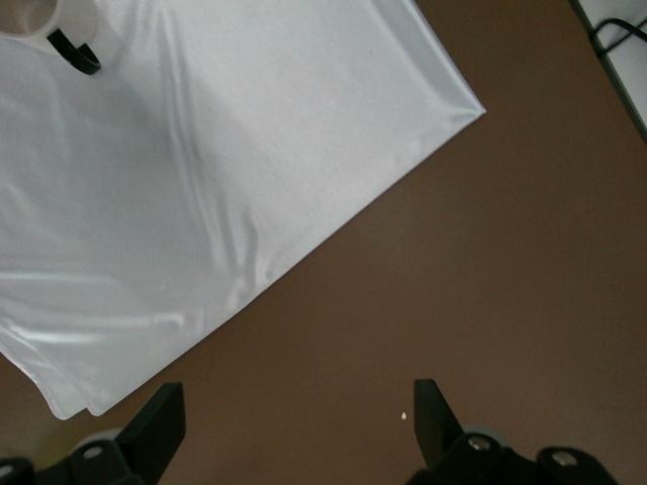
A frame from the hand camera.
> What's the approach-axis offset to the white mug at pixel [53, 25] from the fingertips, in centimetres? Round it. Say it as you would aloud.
twenty-three centimetres
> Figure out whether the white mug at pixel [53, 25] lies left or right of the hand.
left
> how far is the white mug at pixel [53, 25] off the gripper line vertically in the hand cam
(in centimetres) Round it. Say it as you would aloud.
twenty-four centimetres up
